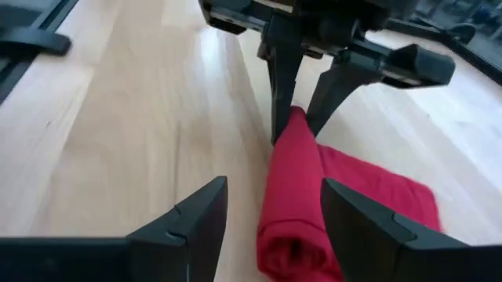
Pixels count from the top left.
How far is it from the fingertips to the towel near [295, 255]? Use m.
Right now, the towel near [295, 255] is 0.044 metres from the gripper tips.

